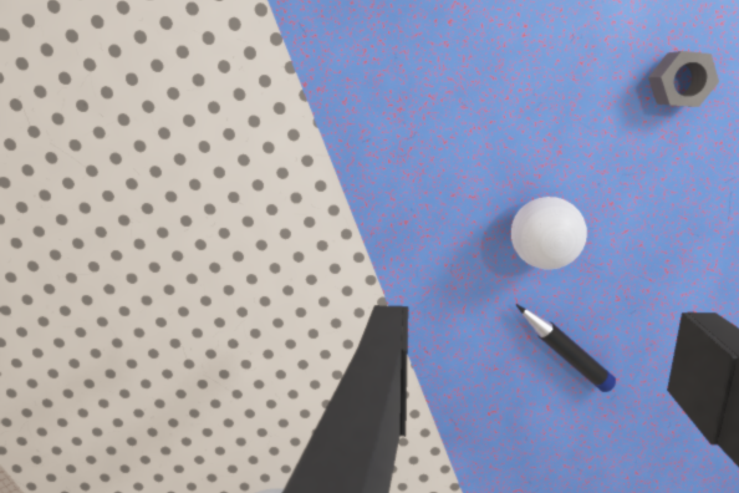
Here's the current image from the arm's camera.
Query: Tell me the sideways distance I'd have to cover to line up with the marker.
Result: Right 10.6 centimetres.
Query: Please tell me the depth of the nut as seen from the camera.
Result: 39.0 centimetres.
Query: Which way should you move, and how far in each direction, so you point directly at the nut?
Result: Right 18.5 centimetres; up 5.6 centimetres.
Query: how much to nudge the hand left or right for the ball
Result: Right 6.9 centimetres.
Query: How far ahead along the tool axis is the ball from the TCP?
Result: 24.7 centimetres.
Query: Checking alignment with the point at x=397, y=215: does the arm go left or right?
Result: Left.
